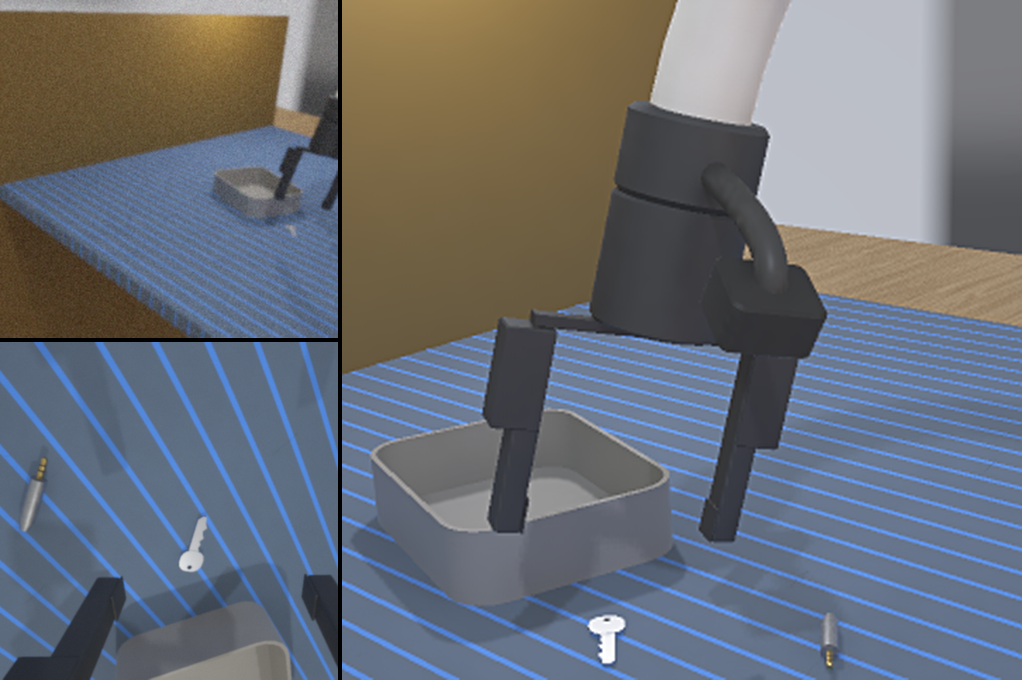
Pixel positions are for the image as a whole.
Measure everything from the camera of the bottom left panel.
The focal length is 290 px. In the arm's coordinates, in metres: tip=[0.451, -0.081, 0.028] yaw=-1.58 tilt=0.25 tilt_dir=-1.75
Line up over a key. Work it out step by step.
Key: at (192, 550)
Where the gripper would land: (190, 530)
Error right in the image ≈ 0.001 m
Error up in the image ≈ -0.017 m
Image right, in the arm's axes = (cos(yaw), sin(yaw)) = (cos(-1.58), sin(-1.58)) = (-0.009, -1.000)
Image up, in the arm's axes = (-sin(yaw), cos(yaw)) = (1.000, -0.009)
Move = error right × image right + error up × image up = 0.001 × (-0.009, -1.000) + (-0.017) × (1.000, -0.009) = (-0.017, -0.001) m
Goal = tip + move = (0.451, -0.081) + (-0.017, -0.001) = (0.434, -0.082) m
Length of the move = √((-0.017)² + (-0.001)²) = 0.017 m
Already lined up (within 0.02 m)? 0.017 < 0.02, so yes
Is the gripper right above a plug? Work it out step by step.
Plug: at (33, 498)
Where the gripper would land: (190, 530)
Error right in the image ≈ -0.096 m
Error up in the image ≈ 0.041 m
Image right, in the arm's axes = (cos(yaw), sin(yaw)) = (cos(-1.58), sin(-1.58)) = (-0.009, -1.000)
Image up, in the arm's axes = (-sin(yaw), cos(yaw)) = (1.000, -0.009)
Move = error right × image right + error up × image up = -0.096 × (-0.009, -1.000) + 0.041 × (1.000, -0.009) = (0.042, 0.096) m
Goal = tip + move = (0.451, -0.081) + (0.042, 0.096) = (0.493, 0.015) m
Length of the move = √(0.042² + 0.096²) = 0.105 m
Lined up (within 0.02 m)? 0.105 ≥ 0.02, so no
